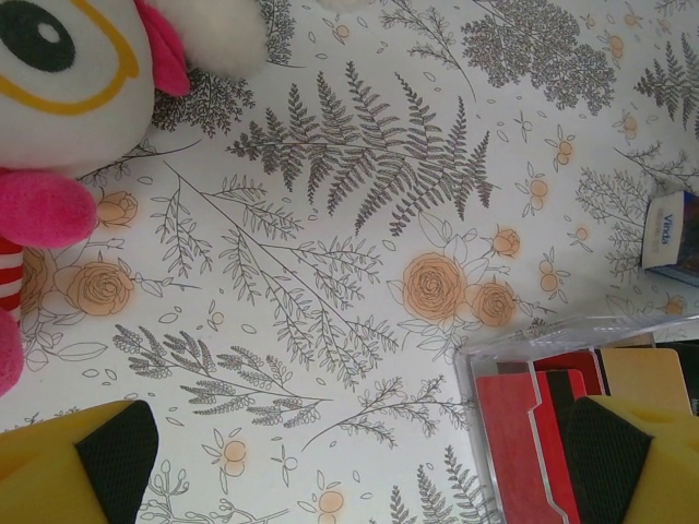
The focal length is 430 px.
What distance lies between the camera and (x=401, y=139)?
25.3 cm

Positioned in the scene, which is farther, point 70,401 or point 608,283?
point 608,283

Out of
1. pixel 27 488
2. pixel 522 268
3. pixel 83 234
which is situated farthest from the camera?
pixel 522 268

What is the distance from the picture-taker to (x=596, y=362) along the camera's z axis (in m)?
0.210

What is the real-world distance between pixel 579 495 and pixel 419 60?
260 millimetres

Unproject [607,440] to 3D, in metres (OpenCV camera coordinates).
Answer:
(0.048, 0.034, 0.080)

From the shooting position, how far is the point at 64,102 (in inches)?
5.97

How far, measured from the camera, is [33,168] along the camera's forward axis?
0.160 m

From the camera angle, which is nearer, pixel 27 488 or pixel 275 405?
pixel 27 488

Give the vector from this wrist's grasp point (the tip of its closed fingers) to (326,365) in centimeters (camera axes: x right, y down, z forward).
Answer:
(-1.6, 2.1, 13.6)

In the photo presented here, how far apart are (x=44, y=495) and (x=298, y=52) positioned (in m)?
0.237

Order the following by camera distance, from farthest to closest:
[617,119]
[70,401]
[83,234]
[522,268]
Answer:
[617,119]
[522,268]
[70,401]
[83,234]

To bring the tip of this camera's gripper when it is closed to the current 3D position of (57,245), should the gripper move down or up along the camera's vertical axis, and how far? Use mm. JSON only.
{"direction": "up", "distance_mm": 41}

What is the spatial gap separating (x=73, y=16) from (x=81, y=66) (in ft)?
0.053

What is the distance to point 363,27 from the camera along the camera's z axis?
25.4 cm

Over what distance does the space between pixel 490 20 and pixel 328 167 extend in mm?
154

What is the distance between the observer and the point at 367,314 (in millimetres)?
238

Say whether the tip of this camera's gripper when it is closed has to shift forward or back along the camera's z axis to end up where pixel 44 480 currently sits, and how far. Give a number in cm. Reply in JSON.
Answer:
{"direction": "back", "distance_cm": 3.1}

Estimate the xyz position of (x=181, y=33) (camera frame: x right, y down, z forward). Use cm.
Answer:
(-8.0, -10.7, 19.6)

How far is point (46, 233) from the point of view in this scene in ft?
0.519

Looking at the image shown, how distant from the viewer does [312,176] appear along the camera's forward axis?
237mm

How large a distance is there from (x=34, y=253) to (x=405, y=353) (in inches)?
7.63

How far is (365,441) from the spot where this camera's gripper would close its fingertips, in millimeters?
151

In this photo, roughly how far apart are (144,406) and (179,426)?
134mm

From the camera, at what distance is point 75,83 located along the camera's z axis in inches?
5.99

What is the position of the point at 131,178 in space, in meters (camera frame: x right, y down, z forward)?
(-0.112, -0.043, 0.213)
